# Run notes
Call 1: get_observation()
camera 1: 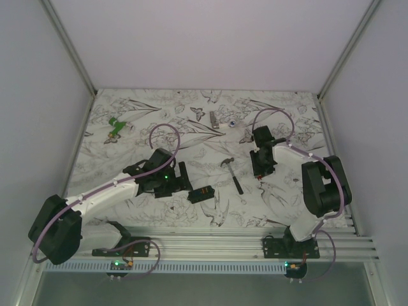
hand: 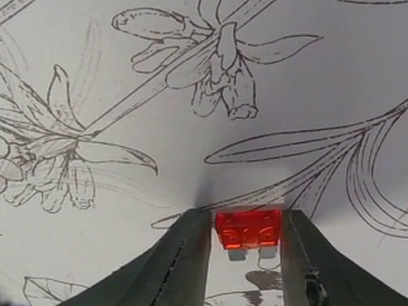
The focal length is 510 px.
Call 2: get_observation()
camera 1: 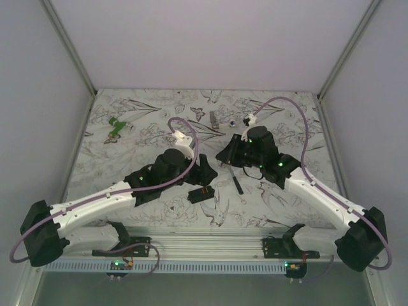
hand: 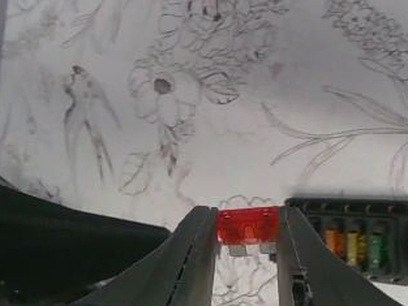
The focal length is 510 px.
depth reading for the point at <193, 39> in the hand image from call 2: 0.446 m.
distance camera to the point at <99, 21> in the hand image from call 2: 0.545 m.
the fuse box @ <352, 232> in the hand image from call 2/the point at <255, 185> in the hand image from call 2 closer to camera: The fuse box @ <352, 232> in the hand image from call 2.
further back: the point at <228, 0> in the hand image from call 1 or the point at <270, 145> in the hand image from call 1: The point at <270, 145> in the hand image from call 1.
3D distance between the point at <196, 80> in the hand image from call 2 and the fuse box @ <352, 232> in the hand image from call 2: 0.204 m.
